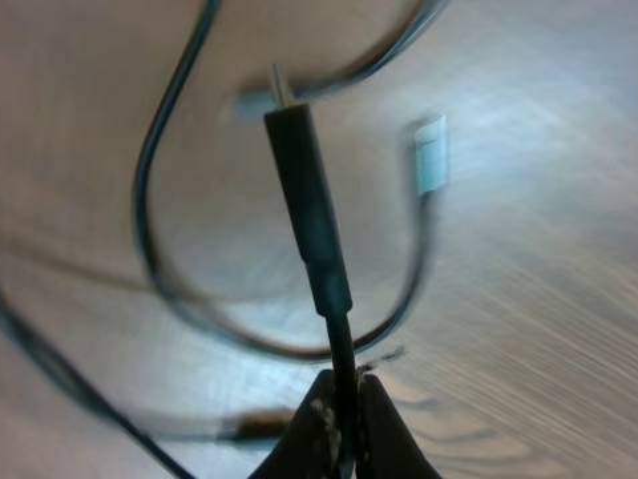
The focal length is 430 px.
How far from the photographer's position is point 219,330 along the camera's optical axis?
220 mm

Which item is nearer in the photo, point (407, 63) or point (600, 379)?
point (407, 63)

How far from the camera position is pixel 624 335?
0.206 metres

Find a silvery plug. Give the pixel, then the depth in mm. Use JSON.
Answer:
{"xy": [429, 153], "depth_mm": 186}

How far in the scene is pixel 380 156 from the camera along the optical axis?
0.616ft

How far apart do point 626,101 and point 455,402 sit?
165mm

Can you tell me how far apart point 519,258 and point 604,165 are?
5.5 cm

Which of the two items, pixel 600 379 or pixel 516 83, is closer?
pixel 516 83

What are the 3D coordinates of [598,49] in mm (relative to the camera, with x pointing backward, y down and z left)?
(-168, -78, -115)

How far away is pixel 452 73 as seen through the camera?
17.5cm

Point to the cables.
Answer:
[340, 339]

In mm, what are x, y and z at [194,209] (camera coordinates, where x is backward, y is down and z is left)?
(-201, -14, 56)

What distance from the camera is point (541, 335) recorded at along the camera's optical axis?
0.209 m

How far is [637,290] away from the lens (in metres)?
0.198

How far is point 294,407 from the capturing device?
0.232 metres

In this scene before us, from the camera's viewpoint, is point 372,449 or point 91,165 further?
point 91,165

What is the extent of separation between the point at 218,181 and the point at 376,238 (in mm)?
76

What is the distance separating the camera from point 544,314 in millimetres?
205

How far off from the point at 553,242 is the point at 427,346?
79mm
